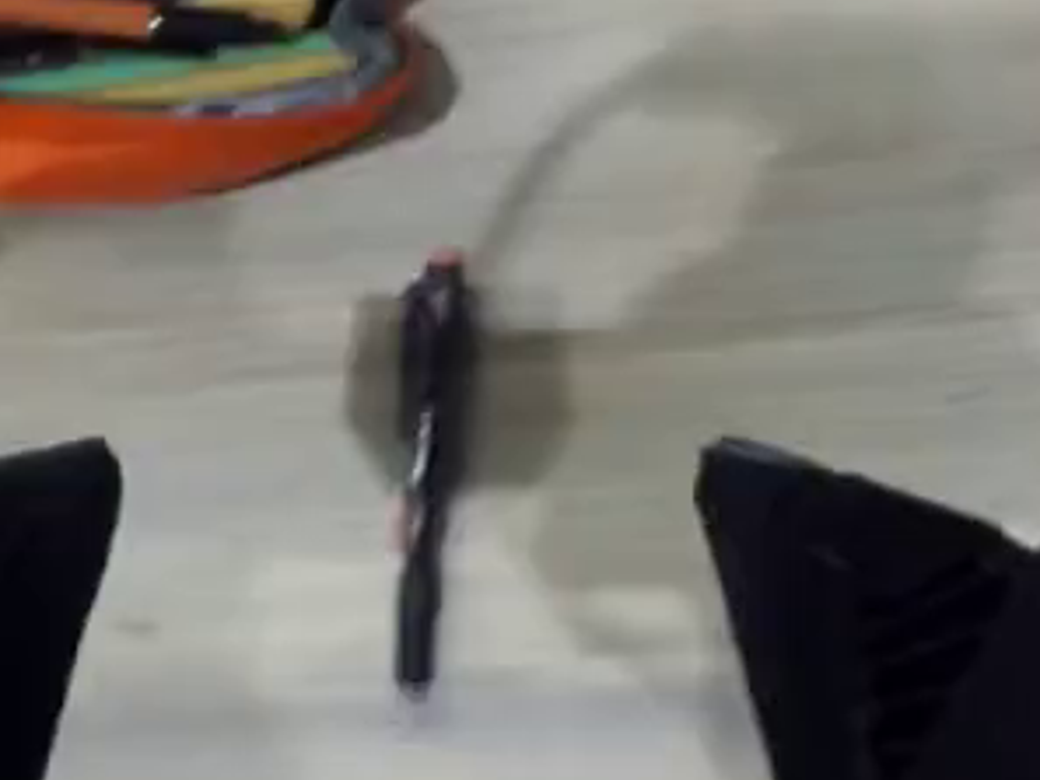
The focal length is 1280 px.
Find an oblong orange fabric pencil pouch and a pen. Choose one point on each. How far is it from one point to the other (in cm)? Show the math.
Oblong orange fabric pencil pouch: at (47, 1), depth ≈ 34.4 cm
Pen: at (435, 299), depth ≈ 36.5 cm
Gap in the image plane ≈ 13.1 cm
Depth gap = 36.5 − 34.4 = 2.1 cm
Total distance = √(gap in the image plane² + depth gap²) = √(13.1² + 2.1²) = 13.3 cm
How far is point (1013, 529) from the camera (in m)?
0.352
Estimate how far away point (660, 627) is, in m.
0.373
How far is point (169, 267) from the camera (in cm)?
38.7
